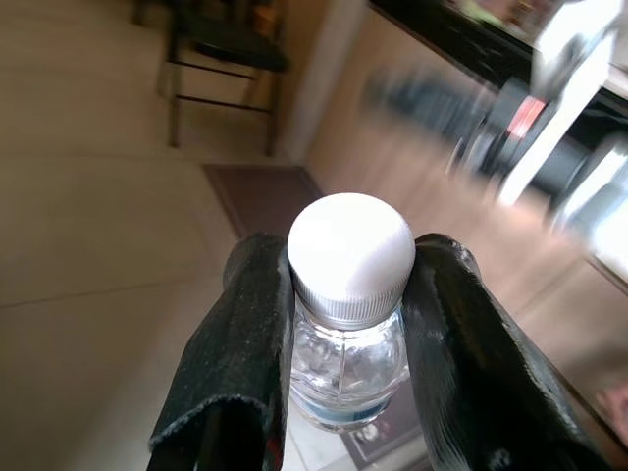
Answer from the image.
(1) Report the depth value at the surface at (x=558, y=133). Reply in plain English.
Solution: In this image, the depth of the surface at (x=558, y=133) is roughly 0.203 m.
(2) depth check: the surface at (x=377, y=219) vs the surface at (x=589, y=322), which is farther
Reply in plain English.
Solution: Given the surface at (x=377, y=219) and the surface at (x=589, y=322), the farther one from the lens is the surface at (x=589, y=322).
(3) From where this photo was taken, how far away is the surface at (x=420, y=45)? Reply in plain English.
Solution: Relative to the camera, the surface at (x=420, y=45) sits at a depth of 1.097 m.
(4) The surface at (x=109, y=345) closer than 2 m to the lens?
Solution: Yes.
(5) From the camera, how far is the surface at (x=361, y=455)? Reply in plain English.
Solution: Looking through the camera, the surface at (x=361, y=455) is about 0.906 m away.
